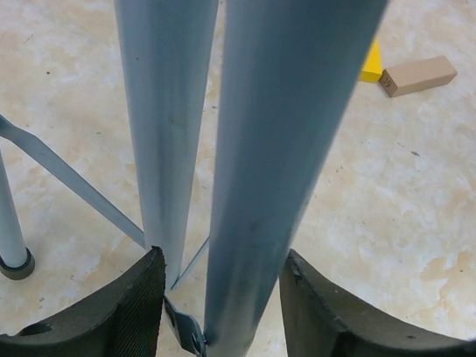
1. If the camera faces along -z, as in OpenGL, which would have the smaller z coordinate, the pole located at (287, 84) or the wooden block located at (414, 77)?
the wooden block
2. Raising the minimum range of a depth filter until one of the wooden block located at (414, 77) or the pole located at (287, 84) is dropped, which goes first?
the pole
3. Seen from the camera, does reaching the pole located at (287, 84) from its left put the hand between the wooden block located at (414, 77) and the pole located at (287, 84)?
no
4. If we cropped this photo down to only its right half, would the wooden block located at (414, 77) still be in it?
yes
